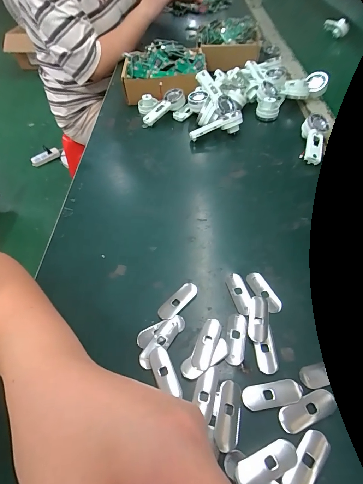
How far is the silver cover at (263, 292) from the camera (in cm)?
30.0
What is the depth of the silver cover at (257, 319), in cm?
28.1
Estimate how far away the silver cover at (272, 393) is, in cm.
23.9
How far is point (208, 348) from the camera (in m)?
0.269
